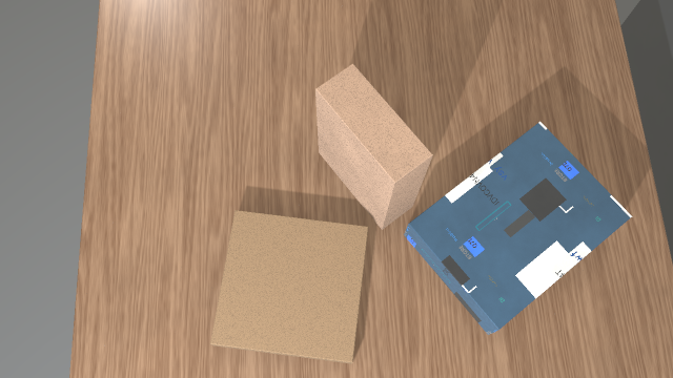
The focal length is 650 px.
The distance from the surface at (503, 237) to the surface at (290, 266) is 26.4cm.
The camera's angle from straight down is 19°.
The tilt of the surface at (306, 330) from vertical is 90°.
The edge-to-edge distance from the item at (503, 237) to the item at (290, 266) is 4.8cm.
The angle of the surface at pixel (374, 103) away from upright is 90°.
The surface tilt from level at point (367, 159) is 89°.
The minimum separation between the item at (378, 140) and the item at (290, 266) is 1.6cm.
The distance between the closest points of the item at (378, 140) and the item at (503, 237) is 2.2cm.
